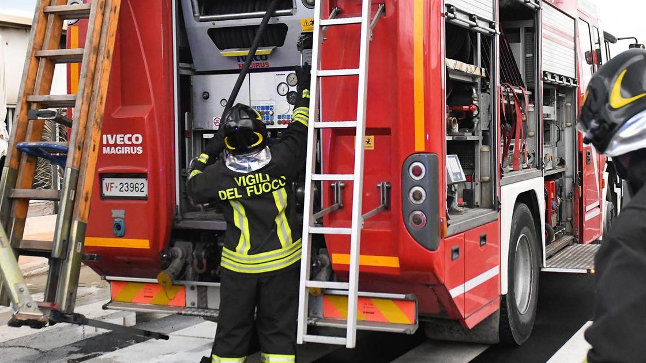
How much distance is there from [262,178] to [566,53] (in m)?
4.15

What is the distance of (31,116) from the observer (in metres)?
4.49

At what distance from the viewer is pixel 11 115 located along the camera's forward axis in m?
14.5

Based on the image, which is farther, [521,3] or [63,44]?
[63,44]

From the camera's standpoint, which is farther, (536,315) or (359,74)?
(536,315)

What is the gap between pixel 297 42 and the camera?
530 cm

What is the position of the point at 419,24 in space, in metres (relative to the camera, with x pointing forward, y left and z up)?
(4.11, -0.52, 0.85)

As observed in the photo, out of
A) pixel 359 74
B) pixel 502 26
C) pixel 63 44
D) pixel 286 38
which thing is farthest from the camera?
pixel 63 44

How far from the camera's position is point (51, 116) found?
4.39 meters

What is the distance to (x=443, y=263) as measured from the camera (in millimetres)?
4191

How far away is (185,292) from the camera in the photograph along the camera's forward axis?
198 inches

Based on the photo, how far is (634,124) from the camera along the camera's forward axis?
177 cm

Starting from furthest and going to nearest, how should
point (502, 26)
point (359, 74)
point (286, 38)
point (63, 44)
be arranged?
1. point (63, 44)
2. point (502, 26)
3. point (286, 38)
4. point (359, 74)

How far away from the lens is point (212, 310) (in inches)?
195

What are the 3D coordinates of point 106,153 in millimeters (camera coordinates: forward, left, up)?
(5070, 1445, 187)

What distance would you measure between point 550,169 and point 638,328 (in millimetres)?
6077

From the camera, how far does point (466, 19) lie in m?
4.64

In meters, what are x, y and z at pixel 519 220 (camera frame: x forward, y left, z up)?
(5.72, -1.49, -0.29)

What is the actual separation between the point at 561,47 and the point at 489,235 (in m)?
2.88

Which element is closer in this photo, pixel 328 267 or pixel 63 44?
pixel 328 267

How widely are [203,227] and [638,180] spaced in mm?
3563

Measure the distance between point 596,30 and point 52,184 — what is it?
29.8 feet

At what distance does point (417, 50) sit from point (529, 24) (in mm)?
2732
